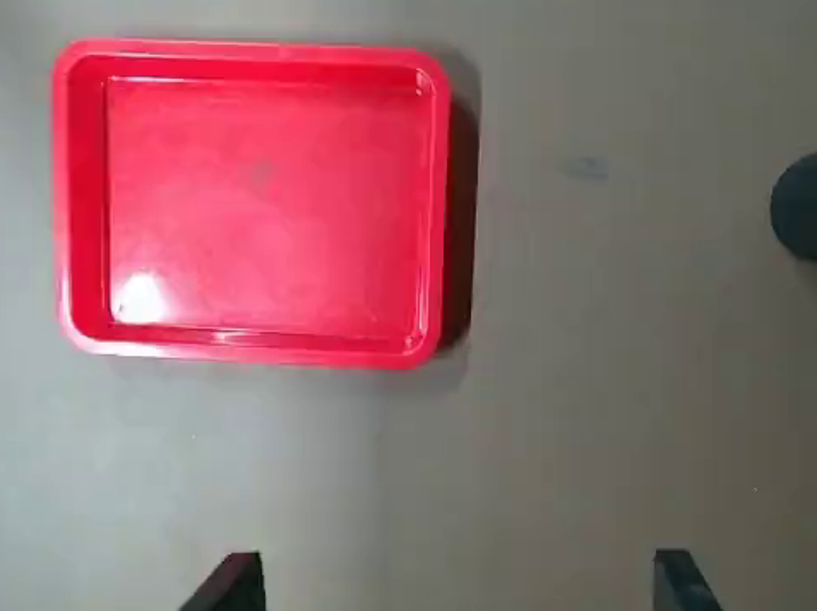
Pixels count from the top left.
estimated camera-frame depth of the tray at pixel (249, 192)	57.8 centimetres
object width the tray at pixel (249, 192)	32.9 centimetres
